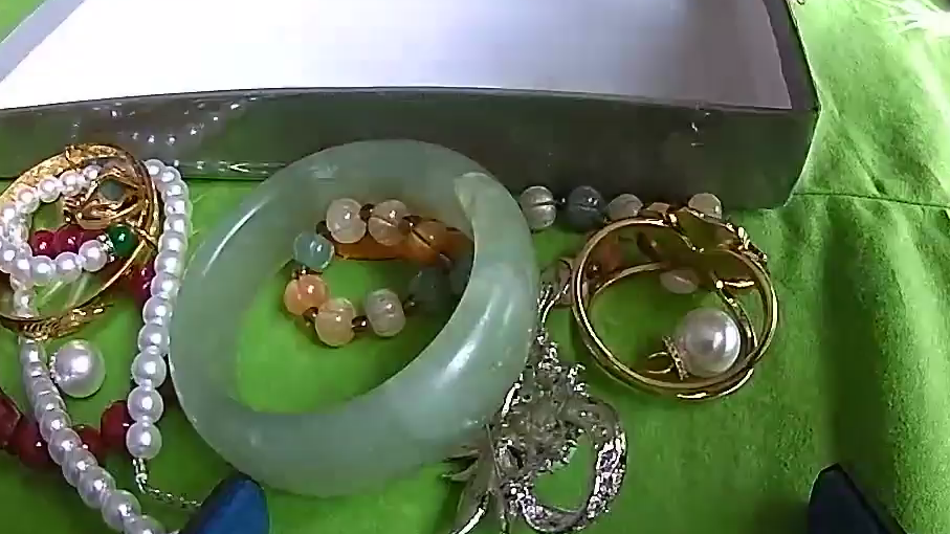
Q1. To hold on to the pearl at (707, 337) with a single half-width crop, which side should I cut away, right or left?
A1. Left

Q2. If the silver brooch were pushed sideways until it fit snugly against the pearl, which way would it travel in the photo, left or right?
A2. Right

